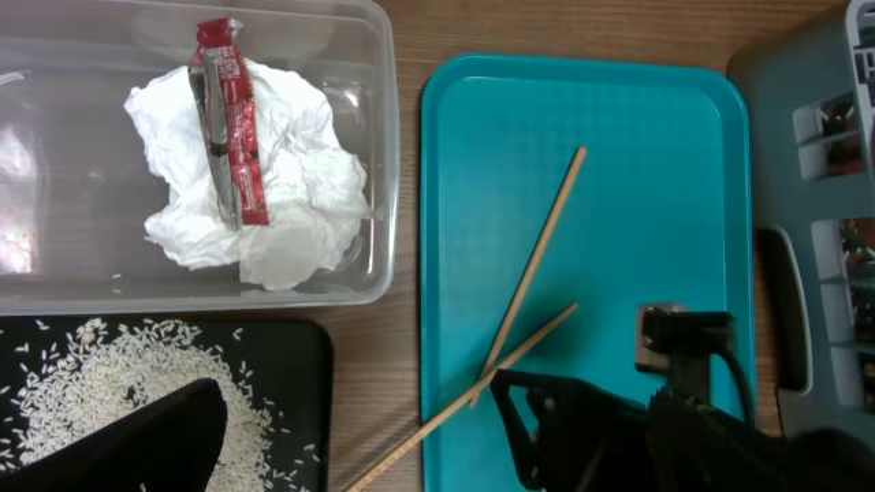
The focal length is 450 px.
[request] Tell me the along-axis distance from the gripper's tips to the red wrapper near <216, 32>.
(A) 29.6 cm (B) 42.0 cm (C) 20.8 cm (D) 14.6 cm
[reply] (C)
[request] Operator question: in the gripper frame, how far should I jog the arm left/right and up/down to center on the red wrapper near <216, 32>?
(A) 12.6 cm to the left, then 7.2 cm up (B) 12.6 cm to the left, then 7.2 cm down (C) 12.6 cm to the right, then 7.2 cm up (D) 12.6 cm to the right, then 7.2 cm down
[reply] (A)
